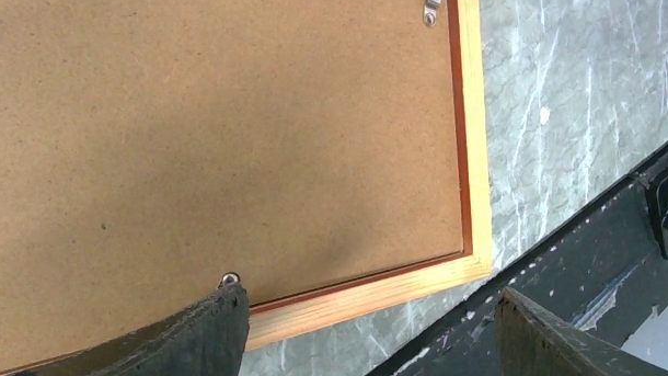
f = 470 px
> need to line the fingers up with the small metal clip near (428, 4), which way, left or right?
Right.
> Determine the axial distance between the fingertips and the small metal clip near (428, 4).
14.7 cm.
